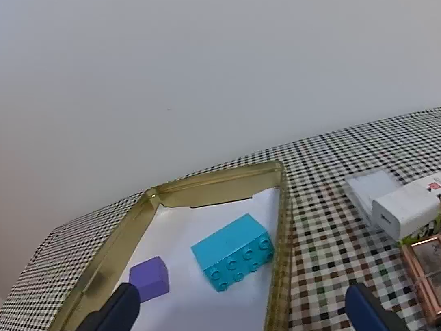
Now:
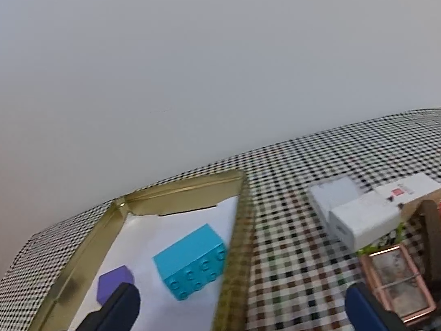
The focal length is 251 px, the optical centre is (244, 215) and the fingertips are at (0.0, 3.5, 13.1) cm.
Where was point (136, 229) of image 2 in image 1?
[167, 221]
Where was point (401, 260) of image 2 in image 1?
[440, 250]
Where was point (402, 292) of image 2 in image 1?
out of view
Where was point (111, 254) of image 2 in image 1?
[141, 246]
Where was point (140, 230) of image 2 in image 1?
[171, 222]
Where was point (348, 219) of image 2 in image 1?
[392, 209]
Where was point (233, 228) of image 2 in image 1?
[277, 218]
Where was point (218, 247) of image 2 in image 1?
[261, 236]
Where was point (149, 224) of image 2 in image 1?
[181, 216]
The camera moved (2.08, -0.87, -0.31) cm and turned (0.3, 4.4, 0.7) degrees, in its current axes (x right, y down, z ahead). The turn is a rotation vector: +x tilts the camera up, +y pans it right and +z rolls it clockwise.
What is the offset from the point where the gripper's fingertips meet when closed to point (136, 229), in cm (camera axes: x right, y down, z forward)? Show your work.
Match in image 1: (167, 221)
Lens distortion: small
With the camera's turn undone = (167, 221) rotated by (-0.3, -4.4, -0.7) degrees = (145, 224)
Disparity in x = 145 - 136 = 9 px, too small to triangulate
Estimated depth ≈ 34.3 cm
Right of the camera ≈ -15.9 cm
Down from the camera ≈ 2.0 cm
Offset = (right, down, depth) - fingertips = (-15.9, 2.0, 34.3) - (0.0, 3.5, 13.1) = (-15.9, -1.5, 21.2) cm
Would closing now pinch that exact spot? no
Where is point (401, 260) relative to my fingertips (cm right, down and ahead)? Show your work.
Match in image 1: (440, 250)
Lens distortion: large, but it mostly cancels out here
With the camera's turn undone = (440, 250) rotated by (-0.3, -4.4, -0.7) degrees = (411, 247)
Disparity in y = 247 - 260 = -13 px
Pixels from centre = 247 - 215 = 32 px
Depth = (focal length × move down - pixels from centre × move ahead) / disparity = (251 × (-0.87) - 32 × (-0.31)) / (-13) = (-218.37 - (-9.92)) / (-13) = -208.45 / (-13) = 16.0 cm
Right of the camera ≈ 11.9 cm
Down from the camera ≈ 3.4 cm
Offset = (right, down, depth) - fingertips = (11.9, 3.4, 16.0) - (0.0, 3.5, 13.1) = (11.9, -0.1, 2.9) cm
Would closing now pinch that exact spot? no
